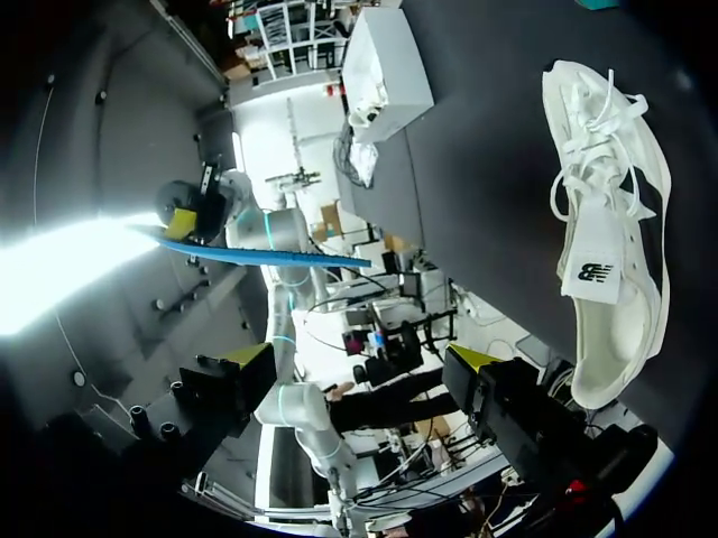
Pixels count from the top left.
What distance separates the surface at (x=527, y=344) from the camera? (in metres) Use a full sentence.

The range from the camera to the surface at (x=527, y=344) is 0.84 meters.

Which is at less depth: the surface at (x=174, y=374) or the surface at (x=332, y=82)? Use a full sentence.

From the camera's viewpoint, the closer of the surface at (x=174, y=374) and the surface at (x=332, y=82) is the surface at (x=174, y=374).

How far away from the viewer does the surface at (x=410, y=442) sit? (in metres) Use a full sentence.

The depth of the surface at (x=410, y=442) is 3.08 meters.

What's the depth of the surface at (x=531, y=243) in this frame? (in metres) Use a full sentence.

The camera's distance to the surface at (x=531, y=243) comes out to 0.26 meters.

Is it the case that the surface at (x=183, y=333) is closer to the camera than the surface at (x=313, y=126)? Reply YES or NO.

YES.

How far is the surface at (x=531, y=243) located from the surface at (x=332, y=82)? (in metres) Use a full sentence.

Going straight from the surface at (x=531, y=243) to the surface at (x=332, y=82) covers 5.27 meters.

